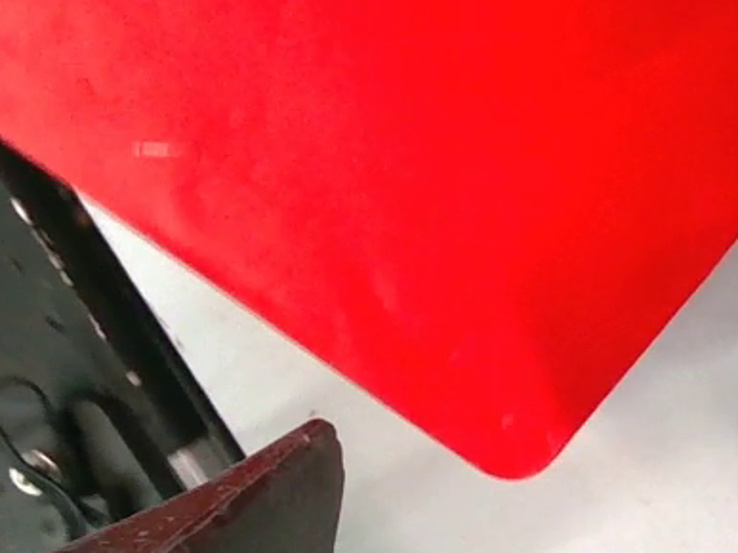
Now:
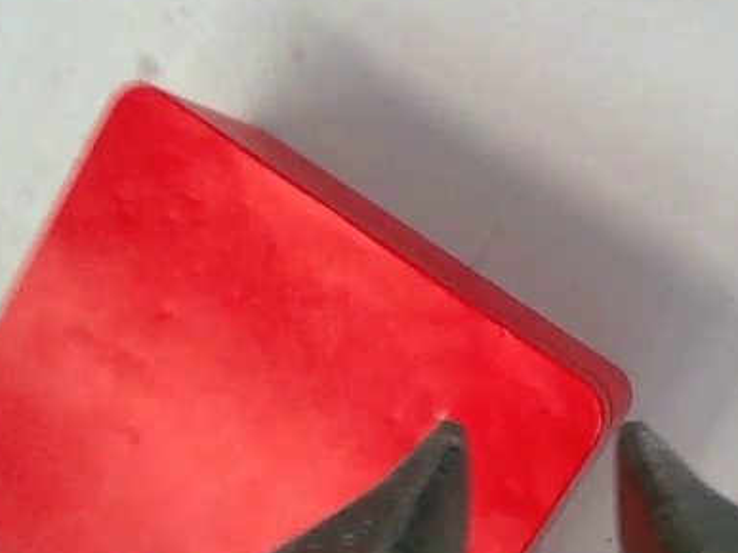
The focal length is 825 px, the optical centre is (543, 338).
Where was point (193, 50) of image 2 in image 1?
out of view
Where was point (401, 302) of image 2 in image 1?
out of view
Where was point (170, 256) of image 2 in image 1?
out of view
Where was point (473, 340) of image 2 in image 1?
out of view
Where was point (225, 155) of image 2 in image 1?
out of view
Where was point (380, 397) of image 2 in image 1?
out of view
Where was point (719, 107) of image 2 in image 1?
out of view
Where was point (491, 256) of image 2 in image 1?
out of view
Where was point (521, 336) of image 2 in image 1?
out of view
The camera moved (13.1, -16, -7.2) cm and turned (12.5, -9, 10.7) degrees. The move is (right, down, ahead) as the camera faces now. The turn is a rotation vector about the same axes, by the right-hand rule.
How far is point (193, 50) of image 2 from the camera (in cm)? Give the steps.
Match in image 1: out of view, so can't triangulate
Depth by eye ≈ 34.0 cm
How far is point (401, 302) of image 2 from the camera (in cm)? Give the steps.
Match in image 1: out of view, so can't triangulate
Depth by eye ≈ 25.2 cm
